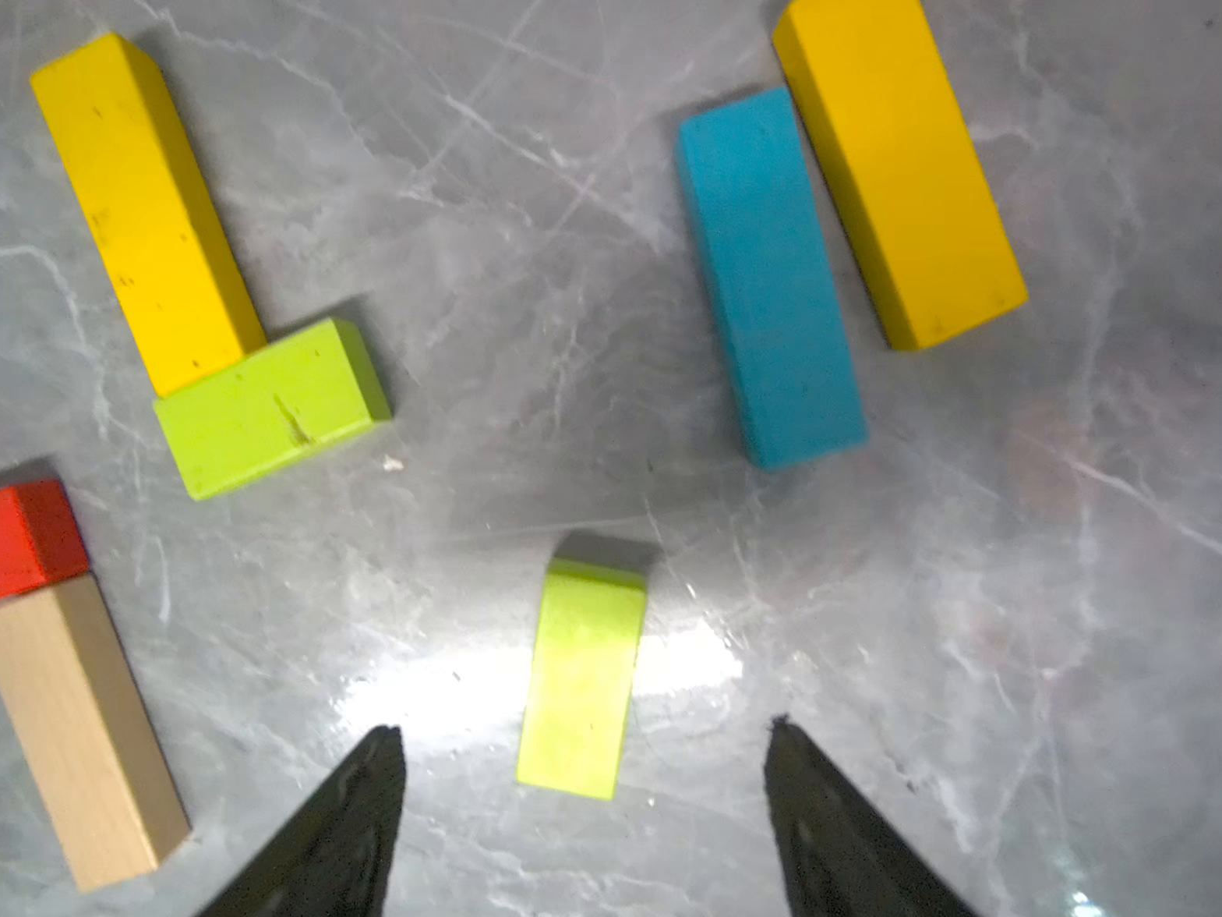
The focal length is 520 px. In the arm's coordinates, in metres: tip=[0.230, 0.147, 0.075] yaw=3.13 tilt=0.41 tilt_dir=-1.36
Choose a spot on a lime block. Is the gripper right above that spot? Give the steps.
Lime block: pixel (579, 681)
Going straight down, the gripper lands at: (582, 636)
Gap right in the image: about -0.001 m
Gap up in the image: about -0.012 m
Image right, in the arm's axes = (cos(yaw), sin(yaw)) = (cos(3.13), sin(3.13)) = (-1.000, 0.012)
Image up, in the arm's axes = (-sin(yaw), cos(yaw)) = (-0.012, -1.000)
Move = gap right * image right + gap up * image up = -0.001 * (-1.000, 0.012) + (-0.012) * (-0.012, -1.000) = (0.001, 0.012) m
Target = tip + move = (0.230, 0.147) + (0.001, 0.012) = (0.231, 0.159) m
Length of the move = sqrt(0.001^2 + 0.012^2) = 0.012 m
Lined up (within 0.02 m)? 0.012 < 0.02, so yes
